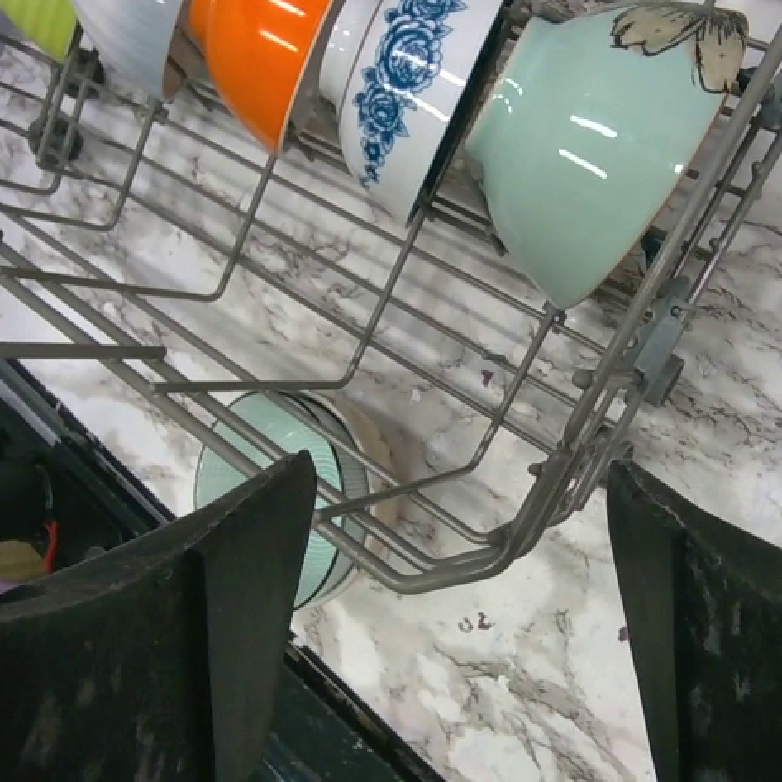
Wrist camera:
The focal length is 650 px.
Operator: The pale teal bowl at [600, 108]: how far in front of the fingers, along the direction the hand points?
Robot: About 11.3 centimeters.
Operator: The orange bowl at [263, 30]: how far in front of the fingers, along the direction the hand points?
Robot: About 20.7 centimeters.
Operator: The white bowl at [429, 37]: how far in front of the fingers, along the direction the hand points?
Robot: About 16.0 centimeters.
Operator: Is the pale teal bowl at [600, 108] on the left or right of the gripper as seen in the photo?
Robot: The pale teal bowl at [600, 108]? right.
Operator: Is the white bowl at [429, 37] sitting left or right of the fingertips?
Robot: That's left.
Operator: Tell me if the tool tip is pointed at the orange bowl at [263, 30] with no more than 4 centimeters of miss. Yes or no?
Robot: No
